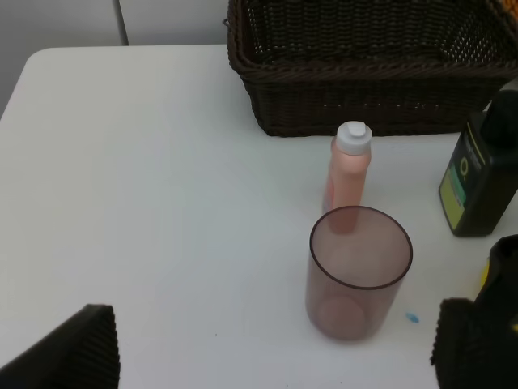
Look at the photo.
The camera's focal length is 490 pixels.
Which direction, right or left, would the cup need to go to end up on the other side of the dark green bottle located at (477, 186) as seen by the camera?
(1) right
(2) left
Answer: 1
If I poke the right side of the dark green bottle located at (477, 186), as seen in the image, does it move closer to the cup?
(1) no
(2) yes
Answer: 2
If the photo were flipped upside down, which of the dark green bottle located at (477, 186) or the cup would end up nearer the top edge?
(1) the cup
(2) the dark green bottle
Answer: 1
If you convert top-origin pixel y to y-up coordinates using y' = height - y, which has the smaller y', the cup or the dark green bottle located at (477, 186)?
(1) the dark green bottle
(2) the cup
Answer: 2
